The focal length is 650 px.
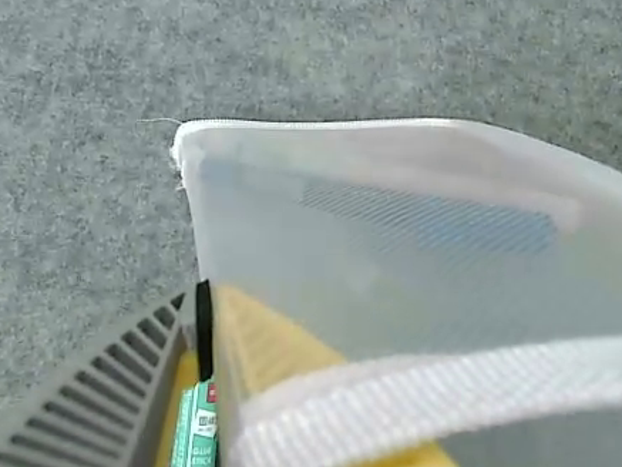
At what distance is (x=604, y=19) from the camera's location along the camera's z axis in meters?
0.359

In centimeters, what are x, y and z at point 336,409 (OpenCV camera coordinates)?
(0.3, 1.8, 6.9)

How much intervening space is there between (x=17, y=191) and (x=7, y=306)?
50 mm

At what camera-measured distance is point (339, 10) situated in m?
0.319

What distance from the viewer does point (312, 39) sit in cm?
31.5

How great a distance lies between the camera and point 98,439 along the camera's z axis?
65mm

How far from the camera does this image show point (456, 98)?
33.4 cm

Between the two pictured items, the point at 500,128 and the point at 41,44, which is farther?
the point at 500,128

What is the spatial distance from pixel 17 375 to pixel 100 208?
8.0cm

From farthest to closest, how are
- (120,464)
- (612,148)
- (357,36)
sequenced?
1. (612,148)
2. (357,36)
3. (120,464)

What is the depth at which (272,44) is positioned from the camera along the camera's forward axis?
0.309m

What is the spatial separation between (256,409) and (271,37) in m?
0.265

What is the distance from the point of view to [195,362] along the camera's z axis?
0.305 ft

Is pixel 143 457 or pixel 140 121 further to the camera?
pixel 140 121

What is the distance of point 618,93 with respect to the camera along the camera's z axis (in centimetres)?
35.9

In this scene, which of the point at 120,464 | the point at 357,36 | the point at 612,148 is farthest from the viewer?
the point at 612,148

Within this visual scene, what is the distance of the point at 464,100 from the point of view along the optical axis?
13.18 inches

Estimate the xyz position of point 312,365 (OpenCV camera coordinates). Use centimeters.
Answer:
(0.0, 1.6, 7.9)

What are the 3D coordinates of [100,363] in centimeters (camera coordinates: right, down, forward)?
(-2.6, 1.6, 7.9)

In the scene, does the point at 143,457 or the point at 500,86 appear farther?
the point at 500,86

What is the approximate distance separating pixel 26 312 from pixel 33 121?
0.277 feet

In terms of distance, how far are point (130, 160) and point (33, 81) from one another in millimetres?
55

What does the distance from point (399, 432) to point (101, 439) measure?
3.0 centimetres
